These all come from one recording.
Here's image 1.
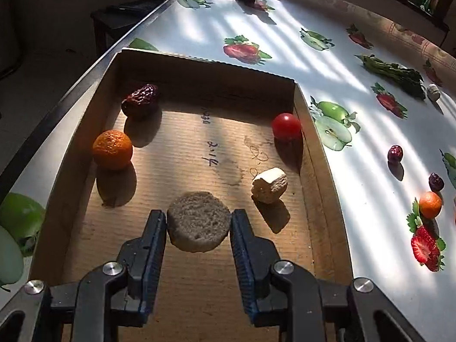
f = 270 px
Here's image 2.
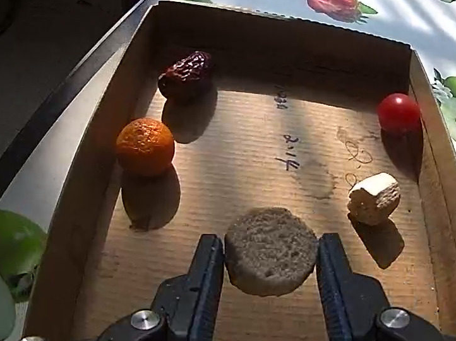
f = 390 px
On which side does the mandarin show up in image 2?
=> left
